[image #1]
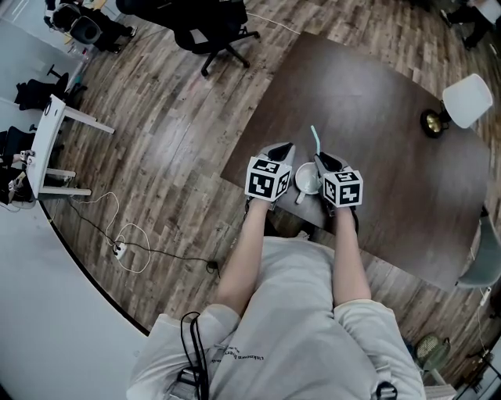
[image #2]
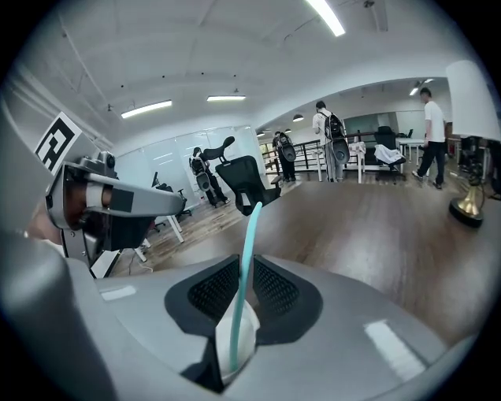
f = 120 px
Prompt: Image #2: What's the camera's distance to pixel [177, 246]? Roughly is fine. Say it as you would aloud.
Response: One hundred seventy-six centimetres.

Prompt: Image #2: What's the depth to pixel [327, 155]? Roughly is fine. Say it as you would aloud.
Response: One hundred eighty-two centimetres.

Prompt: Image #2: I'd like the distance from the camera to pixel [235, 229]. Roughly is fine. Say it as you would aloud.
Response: Thirty-nine centimetres.

